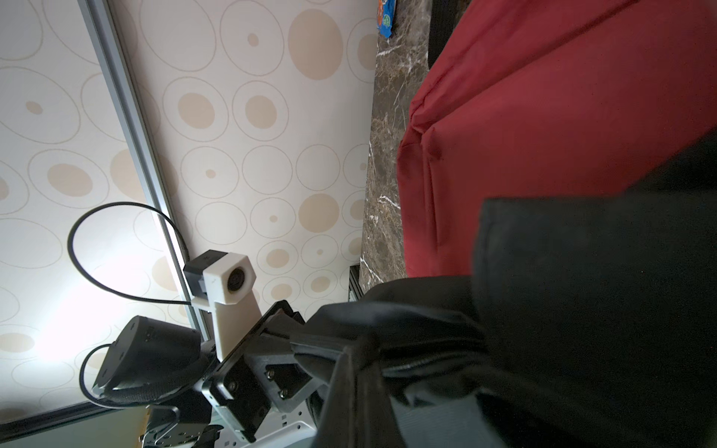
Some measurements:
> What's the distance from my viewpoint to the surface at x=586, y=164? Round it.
Approx. 0.11 metres
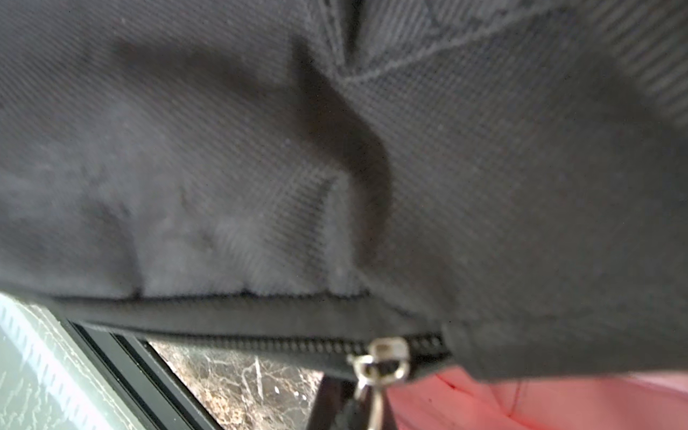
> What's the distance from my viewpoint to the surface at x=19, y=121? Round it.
Approx. 0.09 metres
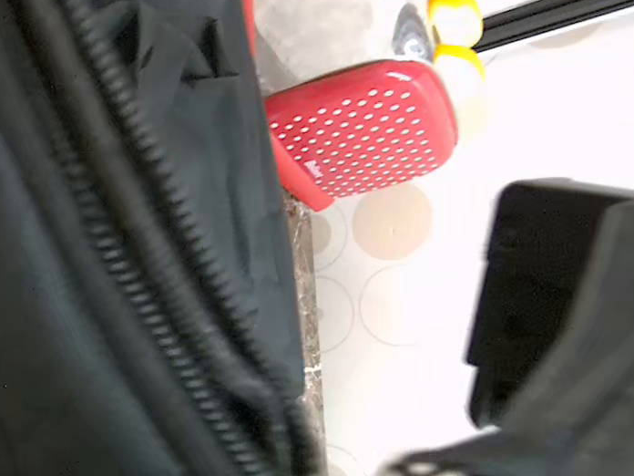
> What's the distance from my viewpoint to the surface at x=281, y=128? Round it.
Approx. 0.64 metres
